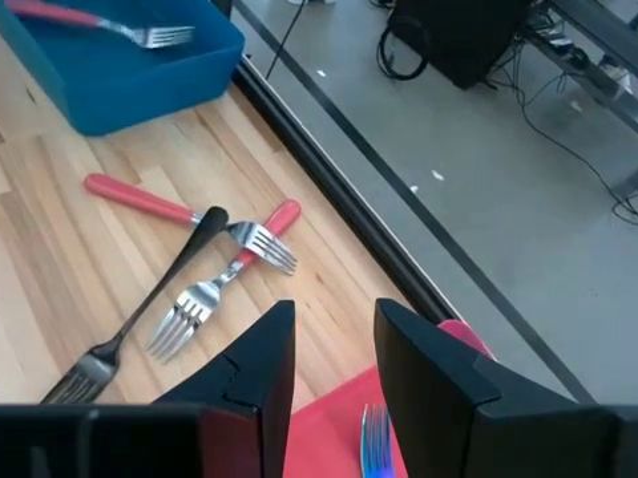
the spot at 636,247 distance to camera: 2.106m.
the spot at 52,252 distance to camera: 0.317m.
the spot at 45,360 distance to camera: 0.277m.
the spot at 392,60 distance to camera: 2.205m.
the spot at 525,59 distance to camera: 2.600m.
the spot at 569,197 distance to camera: 2.144m.
